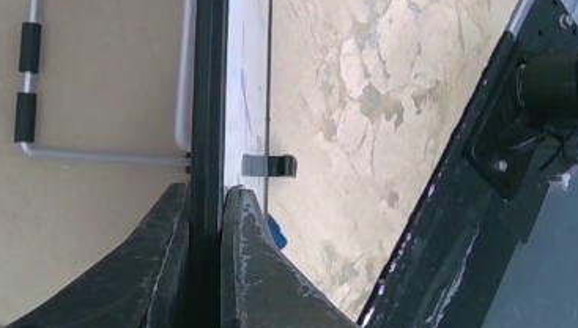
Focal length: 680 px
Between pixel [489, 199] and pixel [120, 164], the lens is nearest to pixel [120, 164].
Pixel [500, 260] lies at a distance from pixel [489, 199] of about five centimetres.
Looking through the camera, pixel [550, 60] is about fifty-eight centimetres away.
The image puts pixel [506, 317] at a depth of sixty centimetres.
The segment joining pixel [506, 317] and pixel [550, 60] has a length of twenty-two centimetres.
